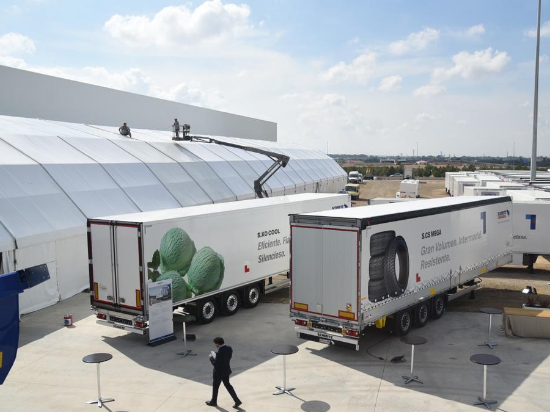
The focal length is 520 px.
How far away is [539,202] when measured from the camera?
23464 mm

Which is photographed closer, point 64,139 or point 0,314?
point 0,314

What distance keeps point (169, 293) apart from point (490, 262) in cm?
1178

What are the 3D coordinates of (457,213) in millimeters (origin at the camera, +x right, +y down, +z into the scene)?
(5856, 255, 16402)

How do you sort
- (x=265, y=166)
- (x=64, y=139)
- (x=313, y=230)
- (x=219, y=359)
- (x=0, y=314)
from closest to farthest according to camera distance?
(x=0, y=314), (x=219, y=359), (x=313, y=230), (x=64, y=139), (x=265, y=166)

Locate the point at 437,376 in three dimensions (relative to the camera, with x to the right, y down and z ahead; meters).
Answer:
(3.76, 3.93, 11.80)

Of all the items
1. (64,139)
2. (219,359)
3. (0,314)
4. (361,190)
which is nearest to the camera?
(0,314)

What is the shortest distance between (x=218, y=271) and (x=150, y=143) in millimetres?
16453

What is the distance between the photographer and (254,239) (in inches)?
683

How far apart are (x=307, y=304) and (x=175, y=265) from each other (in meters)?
3.93

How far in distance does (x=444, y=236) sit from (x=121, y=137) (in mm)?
20298

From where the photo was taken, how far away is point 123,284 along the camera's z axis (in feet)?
45.5

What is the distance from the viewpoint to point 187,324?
52.8 ft

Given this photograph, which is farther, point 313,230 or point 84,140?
point 84,140

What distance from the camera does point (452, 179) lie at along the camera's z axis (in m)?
62.5

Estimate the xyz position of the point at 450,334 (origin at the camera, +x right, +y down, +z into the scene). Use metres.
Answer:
(5.08, 3.71, 14.78)

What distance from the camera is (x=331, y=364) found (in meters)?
12.7

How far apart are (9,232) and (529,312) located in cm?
1579

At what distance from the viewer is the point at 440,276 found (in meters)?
15.6

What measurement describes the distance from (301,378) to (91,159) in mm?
15876

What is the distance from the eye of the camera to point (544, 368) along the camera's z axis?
12.1 m

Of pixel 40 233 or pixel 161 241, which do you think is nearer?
pixel 161 241

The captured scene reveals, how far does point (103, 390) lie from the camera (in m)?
11.5
